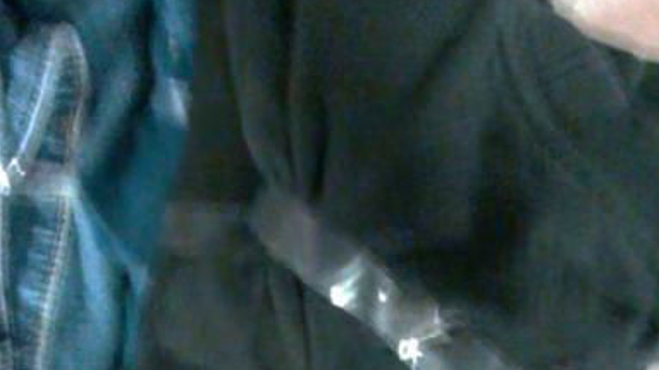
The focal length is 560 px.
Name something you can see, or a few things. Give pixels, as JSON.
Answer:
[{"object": "black garment", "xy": [461, 193]}]

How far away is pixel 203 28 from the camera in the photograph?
0.521 ft

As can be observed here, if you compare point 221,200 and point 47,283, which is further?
point 47,283

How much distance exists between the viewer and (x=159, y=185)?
0.630ft

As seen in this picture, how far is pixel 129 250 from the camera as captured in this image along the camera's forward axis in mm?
210

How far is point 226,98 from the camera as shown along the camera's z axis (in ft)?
0.509

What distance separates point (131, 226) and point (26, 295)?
0.050 metres

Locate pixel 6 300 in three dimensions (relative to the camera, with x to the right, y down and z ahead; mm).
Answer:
(-118, 42, 208)

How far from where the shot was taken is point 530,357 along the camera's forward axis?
0.138 meters

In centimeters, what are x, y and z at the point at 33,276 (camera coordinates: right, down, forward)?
(-10.9, 3.4, 20.9)

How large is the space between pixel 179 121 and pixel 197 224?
4.5 centimetres

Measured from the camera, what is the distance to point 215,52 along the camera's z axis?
15.6cm

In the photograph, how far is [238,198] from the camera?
6.16 inches

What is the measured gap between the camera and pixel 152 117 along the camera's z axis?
0.647 ft

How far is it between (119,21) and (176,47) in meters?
0.023

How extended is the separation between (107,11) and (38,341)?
12.6 cm

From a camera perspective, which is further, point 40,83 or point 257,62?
point 40,83

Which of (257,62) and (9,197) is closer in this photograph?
(257,62)
